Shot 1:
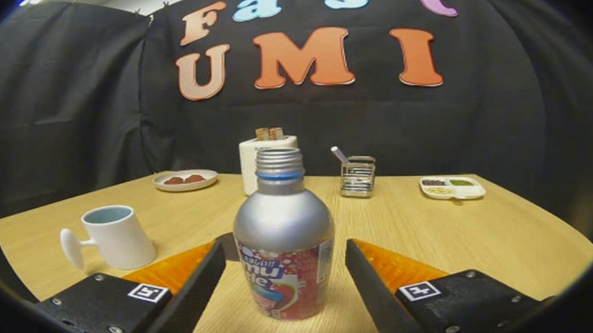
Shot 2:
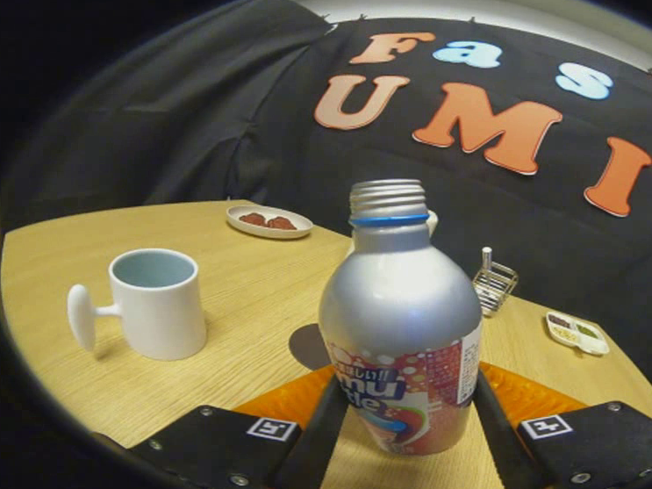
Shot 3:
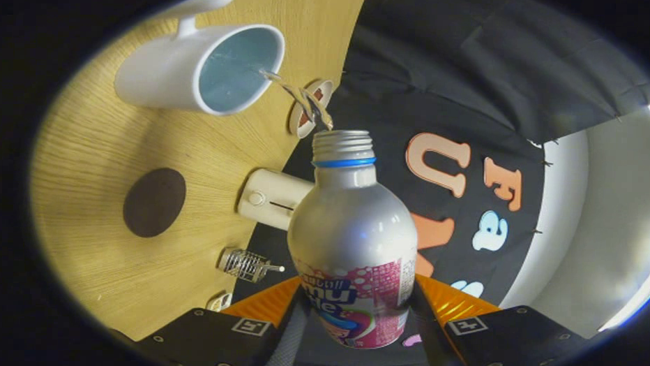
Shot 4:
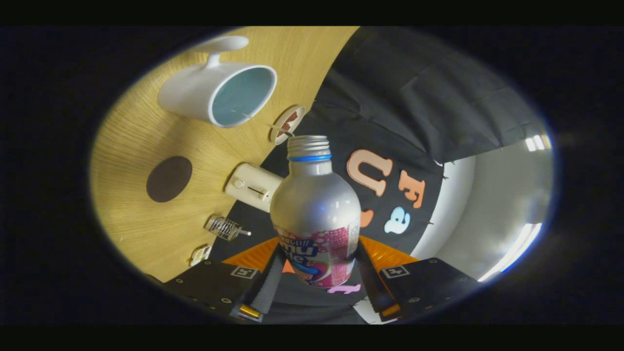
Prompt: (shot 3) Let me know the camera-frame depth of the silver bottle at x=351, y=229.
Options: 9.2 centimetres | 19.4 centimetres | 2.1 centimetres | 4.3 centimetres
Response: 9.2 centimetres

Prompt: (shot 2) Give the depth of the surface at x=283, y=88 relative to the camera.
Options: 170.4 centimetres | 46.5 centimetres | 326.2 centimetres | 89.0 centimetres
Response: 89.0 centimetres

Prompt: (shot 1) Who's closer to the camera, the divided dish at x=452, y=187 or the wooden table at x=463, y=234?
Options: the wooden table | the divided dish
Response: the wooden table

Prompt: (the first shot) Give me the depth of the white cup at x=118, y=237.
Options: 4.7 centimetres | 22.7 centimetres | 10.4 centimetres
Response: 22.7 centimetres

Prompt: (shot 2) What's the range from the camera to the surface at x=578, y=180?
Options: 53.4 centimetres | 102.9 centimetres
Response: 53.4 centimetres

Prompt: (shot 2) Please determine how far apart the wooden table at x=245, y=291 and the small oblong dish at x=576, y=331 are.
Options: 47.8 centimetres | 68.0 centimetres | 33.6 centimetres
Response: 68.0 centimetres

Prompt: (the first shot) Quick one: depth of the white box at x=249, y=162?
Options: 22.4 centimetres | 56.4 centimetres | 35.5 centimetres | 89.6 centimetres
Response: 56.4 centimetres

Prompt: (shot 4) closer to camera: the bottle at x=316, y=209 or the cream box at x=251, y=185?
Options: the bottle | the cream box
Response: the bottle

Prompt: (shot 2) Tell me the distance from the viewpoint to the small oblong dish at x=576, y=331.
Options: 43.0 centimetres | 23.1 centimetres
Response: 43.0 centimetres

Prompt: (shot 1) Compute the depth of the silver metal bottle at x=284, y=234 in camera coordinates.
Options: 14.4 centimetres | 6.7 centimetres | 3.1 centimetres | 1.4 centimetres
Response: 14.4 centimetres

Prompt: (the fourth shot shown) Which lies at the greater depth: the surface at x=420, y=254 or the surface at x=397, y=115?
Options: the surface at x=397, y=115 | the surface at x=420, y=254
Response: the surface at x=420, y=254

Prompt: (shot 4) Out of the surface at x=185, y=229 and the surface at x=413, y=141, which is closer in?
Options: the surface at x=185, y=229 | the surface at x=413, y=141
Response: the surface at x=185, y=229

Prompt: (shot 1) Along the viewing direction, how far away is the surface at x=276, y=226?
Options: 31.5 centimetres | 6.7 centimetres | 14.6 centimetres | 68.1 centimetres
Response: 14.6 centimetres

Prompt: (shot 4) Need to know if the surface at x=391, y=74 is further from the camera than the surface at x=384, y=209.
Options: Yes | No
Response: No

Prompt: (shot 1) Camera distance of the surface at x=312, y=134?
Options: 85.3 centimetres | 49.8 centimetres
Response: 85.3 centimetres

